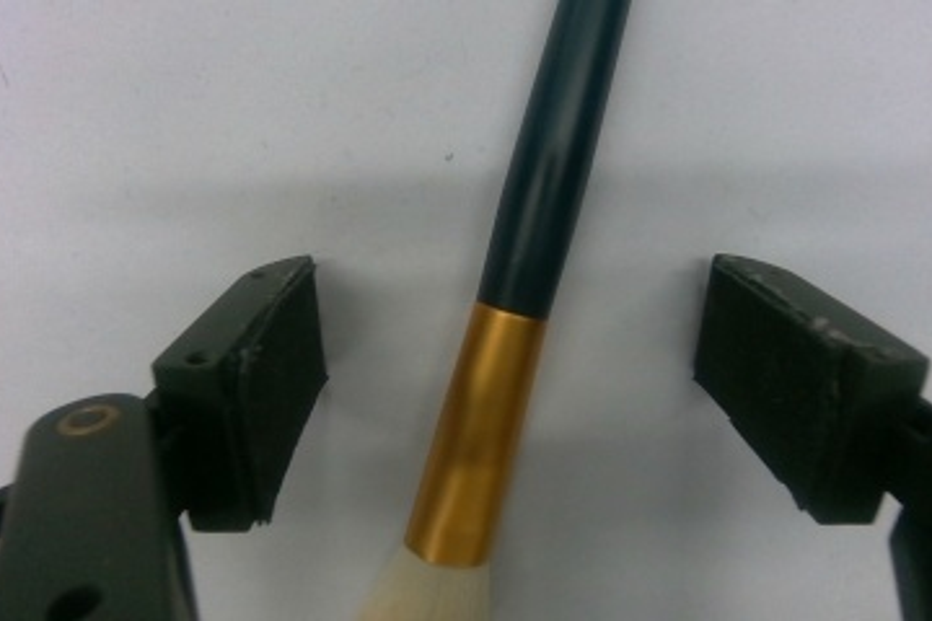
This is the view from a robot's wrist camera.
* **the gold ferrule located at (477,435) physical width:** 0.5 in
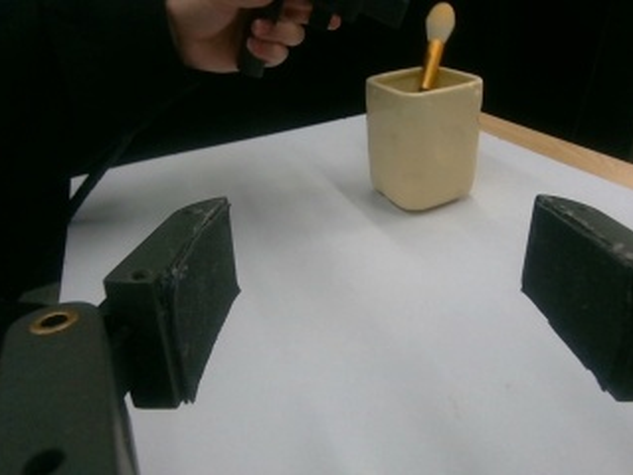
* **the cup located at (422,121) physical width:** 3.8 in
